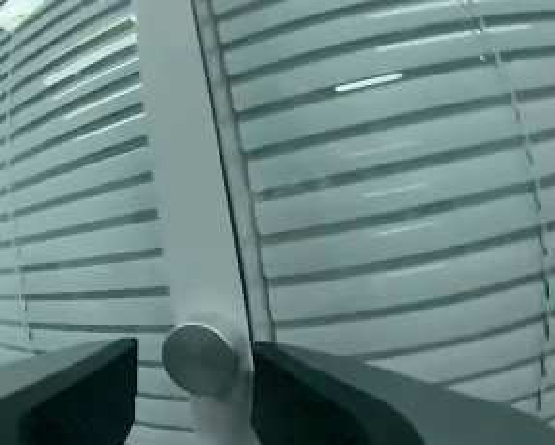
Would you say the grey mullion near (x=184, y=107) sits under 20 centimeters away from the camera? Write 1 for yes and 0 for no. 1
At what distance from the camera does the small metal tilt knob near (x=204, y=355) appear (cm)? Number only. 10.1
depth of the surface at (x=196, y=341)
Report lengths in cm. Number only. 10.1
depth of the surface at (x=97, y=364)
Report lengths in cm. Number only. 6.5
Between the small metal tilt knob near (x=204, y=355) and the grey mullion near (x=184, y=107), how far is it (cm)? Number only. 10.3
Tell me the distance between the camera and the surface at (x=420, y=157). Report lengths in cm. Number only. 14.0
